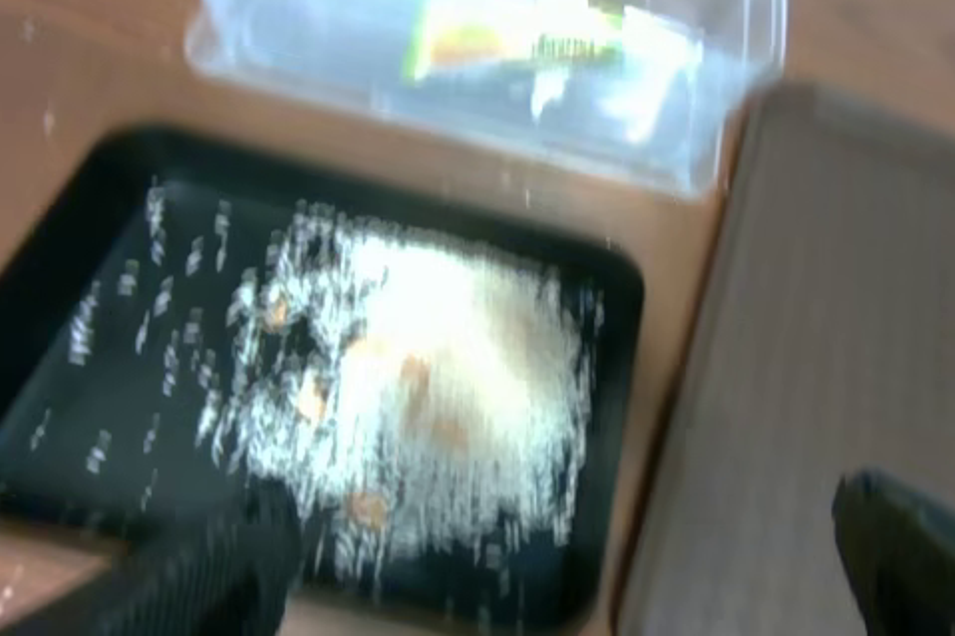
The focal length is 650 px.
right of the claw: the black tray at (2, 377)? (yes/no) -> No
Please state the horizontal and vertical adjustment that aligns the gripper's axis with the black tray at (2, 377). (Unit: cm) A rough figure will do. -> left: 24, down: 9
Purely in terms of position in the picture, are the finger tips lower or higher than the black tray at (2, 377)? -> Lower
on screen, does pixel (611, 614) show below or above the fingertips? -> Below
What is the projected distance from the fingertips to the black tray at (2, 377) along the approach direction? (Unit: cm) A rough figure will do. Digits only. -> 15
